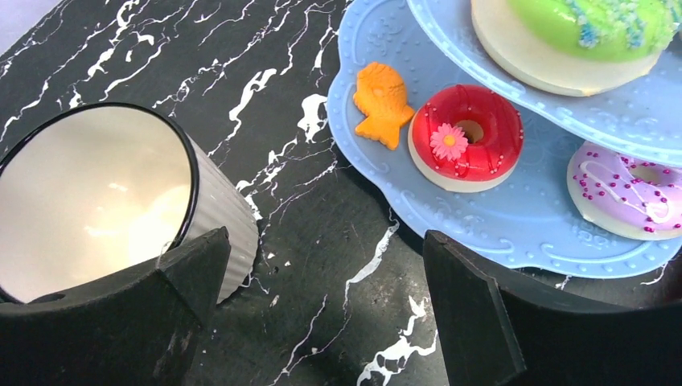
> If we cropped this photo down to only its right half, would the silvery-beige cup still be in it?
No
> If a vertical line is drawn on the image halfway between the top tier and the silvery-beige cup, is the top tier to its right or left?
Right
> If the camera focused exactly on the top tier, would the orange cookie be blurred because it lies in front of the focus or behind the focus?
Behind the focus
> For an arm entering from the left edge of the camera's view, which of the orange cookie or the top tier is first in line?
The orange cookie
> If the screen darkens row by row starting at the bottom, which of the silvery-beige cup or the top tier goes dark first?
The silvery-beige cup
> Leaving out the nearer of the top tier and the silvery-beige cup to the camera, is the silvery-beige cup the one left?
Yes
